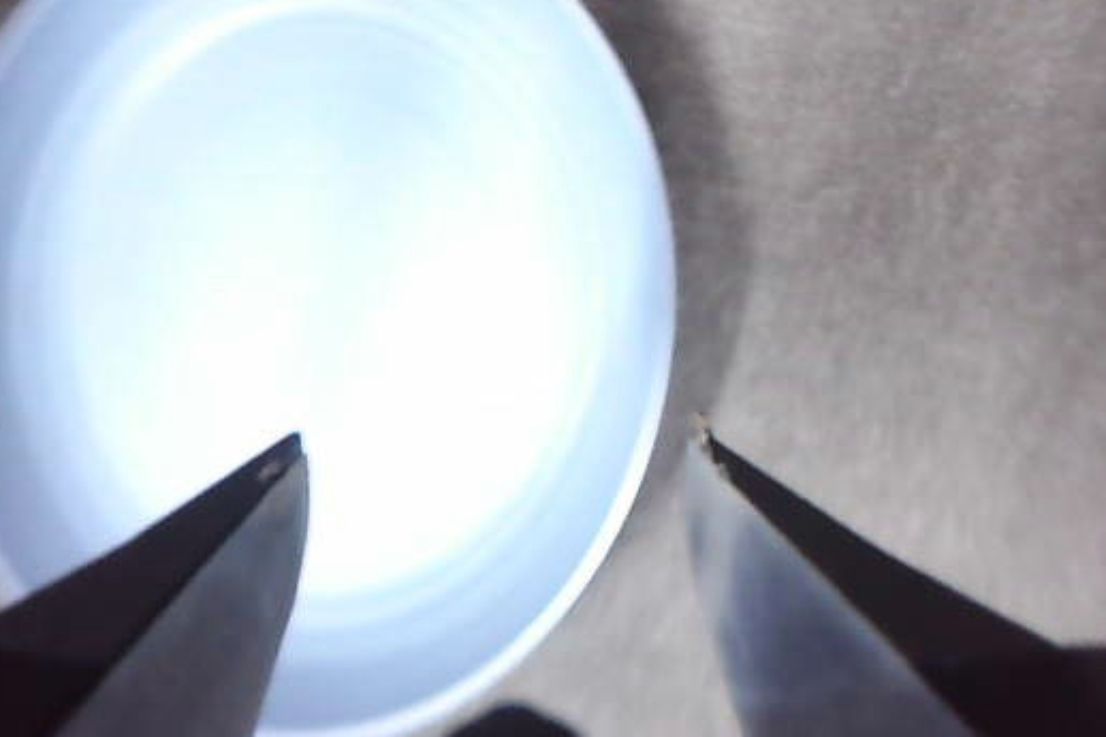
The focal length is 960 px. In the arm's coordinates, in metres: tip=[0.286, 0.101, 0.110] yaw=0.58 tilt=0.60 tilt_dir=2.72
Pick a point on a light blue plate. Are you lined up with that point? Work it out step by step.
Light blue plate: pixel (54, 278)
Spot straight below the gripper: (627, 466)
Offset right in the image ≈ -0.167 m
Offset up in the image ≈ 0.045 m
Image right, in the arm's axes = (cos(yaw), sin(yaw)) = (cos(0.58), sin(0.58)) = (0.836, 0.548)
Image up, in the arm's axes = (-sin(yaw), cos(yaw)) = (-0.548, 0.836)
Move = offset right · image right + offset up · image up = -0.167 · (0.836, 0.548) + 0.045 · (-0.548, 0.836) = (-0.164, -0.054) m
New position = tip + move = (0.286, 0.101) + (-0.164, -0.054) = (0.122, 0.047) m
Length of the move = √((-0.164)² + (-0.054)²) = 0.173 m
Lined up (within 0.02 m)? 0.173 ≥ 0.02, so no
